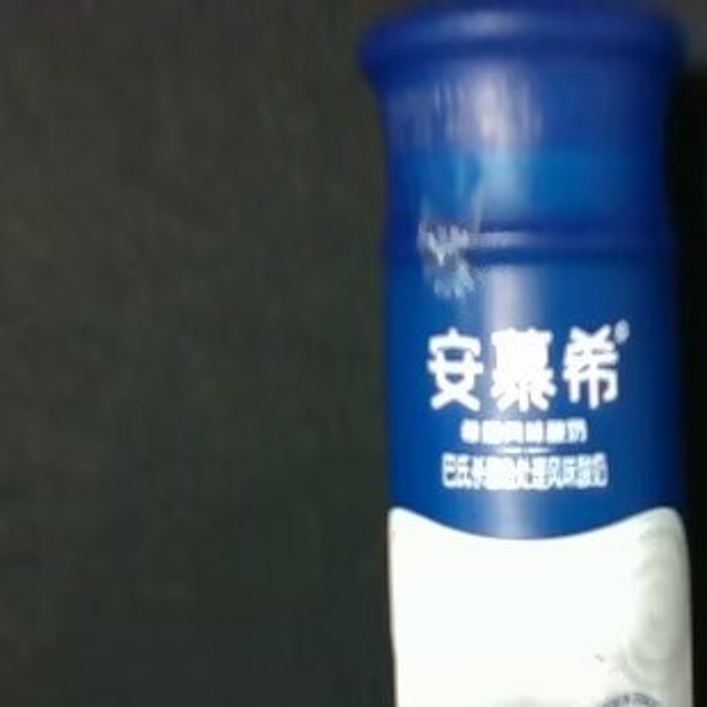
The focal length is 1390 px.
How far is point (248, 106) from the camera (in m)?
0.24
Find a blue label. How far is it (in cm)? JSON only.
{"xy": [531, 371], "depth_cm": 20.7}
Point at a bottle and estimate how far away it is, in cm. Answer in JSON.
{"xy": [536, 536], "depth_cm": 21.0}
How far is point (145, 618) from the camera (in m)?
0.26
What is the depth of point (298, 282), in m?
0.24
